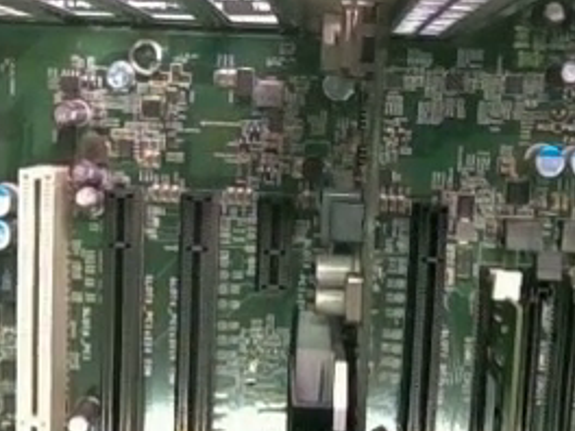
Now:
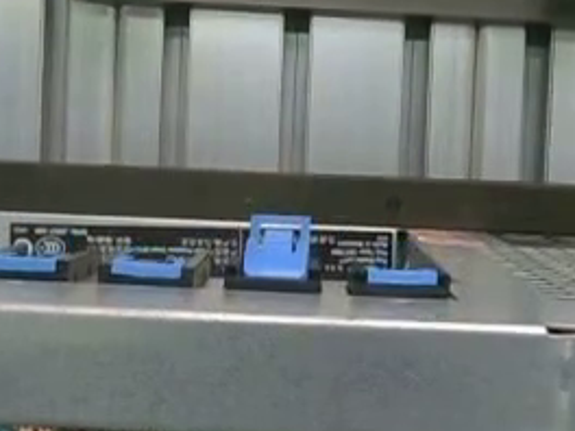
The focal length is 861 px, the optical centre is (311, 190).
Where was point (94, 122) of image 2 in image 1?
out of view
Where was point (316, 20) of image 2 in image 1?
out of view
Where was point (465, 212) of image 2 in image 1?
out of view
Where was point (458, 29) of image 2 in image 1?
out of view
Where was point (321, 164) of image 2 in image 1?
out of view
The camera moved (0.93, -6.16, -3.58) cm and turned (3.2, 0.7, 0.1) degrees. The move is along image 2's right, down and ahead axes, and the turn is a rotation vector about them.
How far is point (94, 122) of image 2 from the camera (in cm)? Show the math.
Match in image 1: out of view, so can't triangulate
Depth ~ 28.3 cm
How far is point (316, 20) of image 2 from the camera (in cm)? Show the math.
Match in image 1: out of view, so can't triangulate
Depth ~ 28.1 cm
